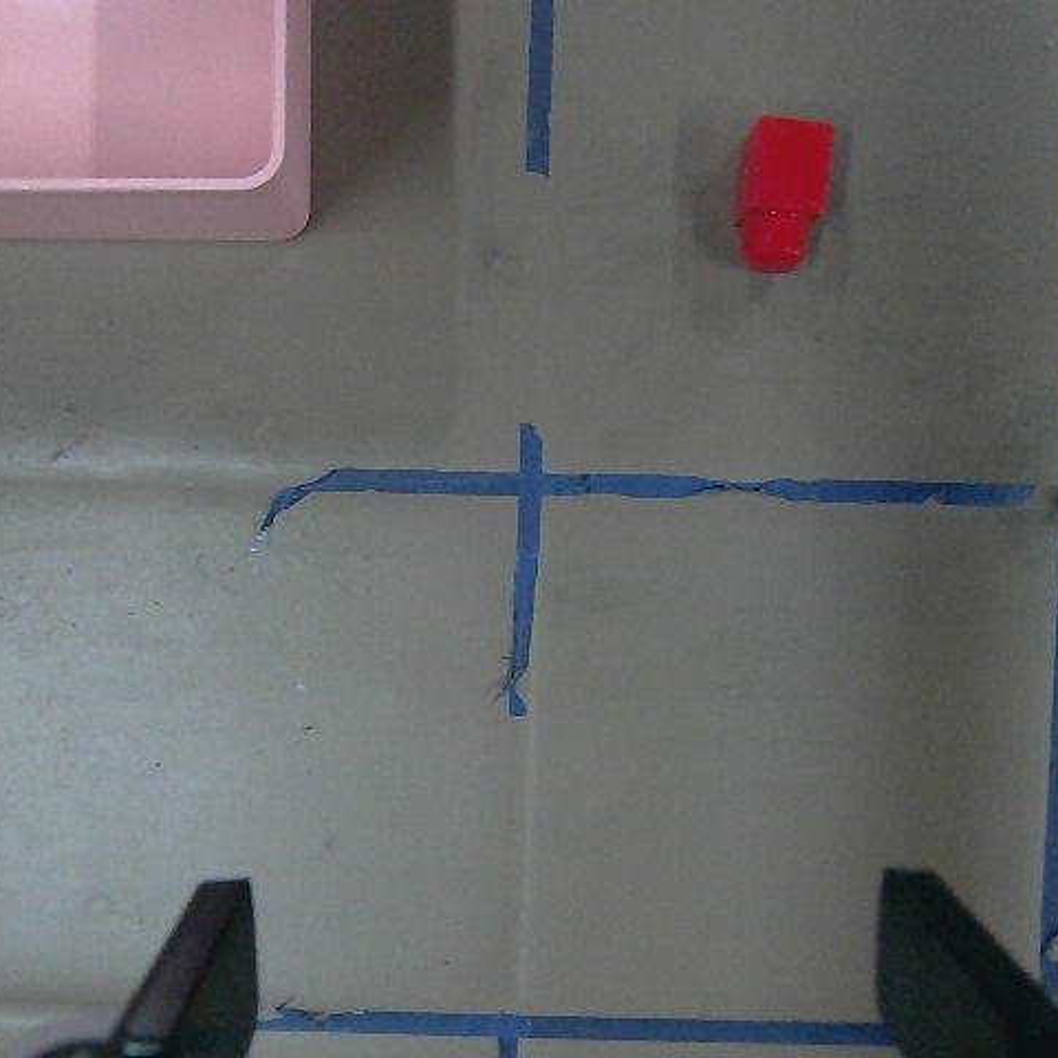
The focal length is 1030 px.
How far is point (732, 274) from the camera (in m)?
0.447
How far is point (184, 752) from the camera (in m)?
0.453
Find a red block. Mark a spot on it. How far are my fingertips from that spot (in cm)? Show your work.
Where the fingertips would meet: at (560, 898), depth ≈ 16.0 cm
Red block: at (785, 159), depth ≈ 41.4 cm
Ahead = object depth − fingertip depth = 41.4 − 16.0 = 25.4 cm
Right of the fingertips ≈ 11.0 cm
Down from the fingertips ≈ -20.7 cm
Distance = √(ahead² + right² + down²) = √(25.4² + 11.0² + (-20.7)²) = 34.6 cm
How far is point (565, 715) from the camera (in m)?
0.452
